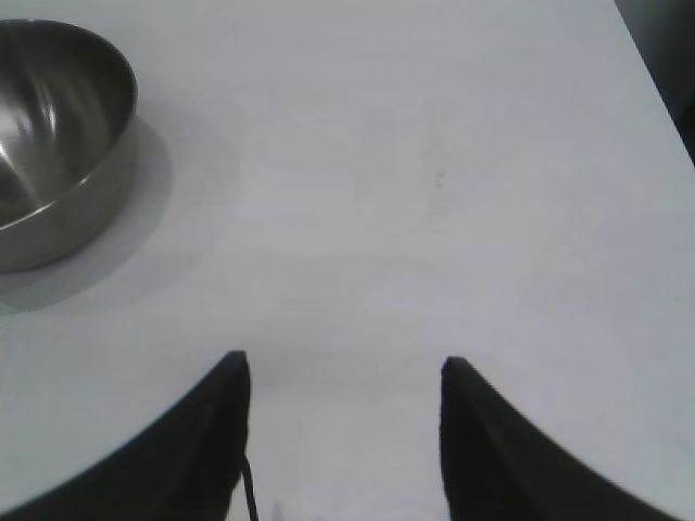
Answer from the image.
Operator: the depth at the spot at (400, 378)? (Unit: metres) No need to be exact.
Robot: 0.33m
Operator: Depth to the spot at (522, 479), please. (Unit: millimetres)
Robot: 77mm
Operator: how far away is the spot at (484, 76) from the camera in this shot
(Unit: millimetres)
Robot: 481mm
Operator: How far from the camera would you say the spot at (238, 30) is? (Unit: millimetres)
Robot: 534mm
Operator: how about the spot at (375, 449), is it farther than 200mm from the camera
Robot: yep
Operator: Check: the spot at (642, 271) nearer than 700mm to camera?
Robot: yep
